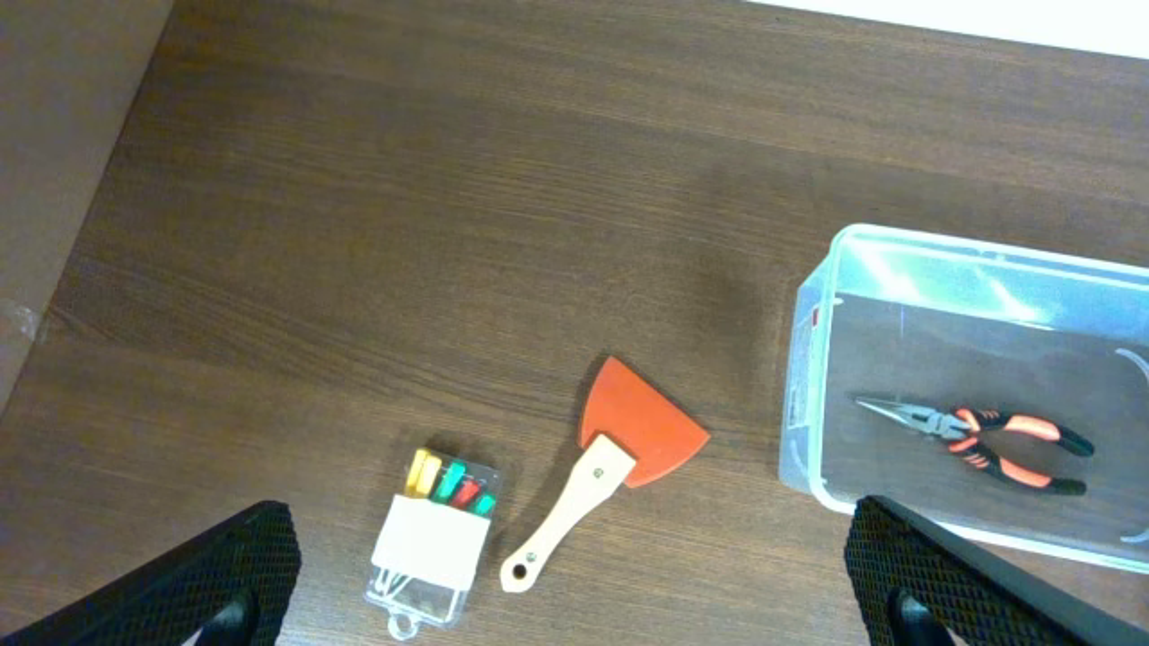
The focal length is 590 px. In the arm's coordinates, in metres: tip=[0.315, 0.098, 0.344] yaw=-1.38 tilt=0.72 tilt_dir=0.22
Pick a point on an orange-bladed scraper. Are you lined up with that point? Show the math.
Orange-bladed scraper: pixel (640, 436)
Where the gripper would land if it went straight down: (582, 492)
Error right in the picture ≈ 0.043 m
Error up in the picture ≈ 0.040 m
Picture right, in the arm's axes = (cos(yaw), sin(yaw)) = (cos(-1.38), sin(-1.38)) = (0.190, -0.982)
Picture up, in the arm's axes = (-sin(yaw), cos(yaw)) = (0.982, 0.190)
Move = error right × picture right + error up × picture up = 0.043 × (0.190, -0.982) + 0.040 × (0.982, 0.190) = (0.047, -0.035) m
Target = tip + move = (0.315, 0.098) + (0.047, -0.035) = (0.362, 0.063) m
Length of the move = √(0.047² + (-0.035)²) = 0.059 m
Lined up (within 0.02 m)? 0.059 ≥ 0.02, so no
